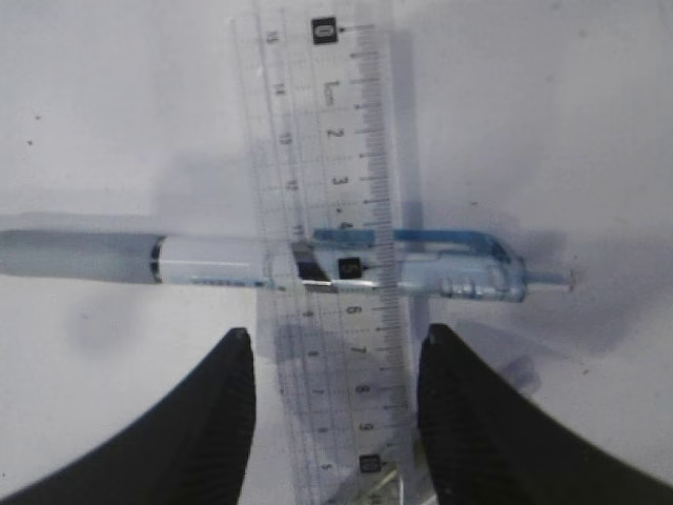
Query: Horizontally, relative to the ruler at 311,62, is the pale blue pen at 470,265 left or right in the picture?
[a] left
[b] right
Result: b
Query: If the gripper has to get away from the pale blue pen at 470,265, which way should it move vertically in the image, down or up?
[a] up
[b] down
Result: b
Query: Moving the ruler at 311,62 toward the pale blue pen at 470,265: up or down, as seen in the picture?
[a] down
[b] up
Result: a
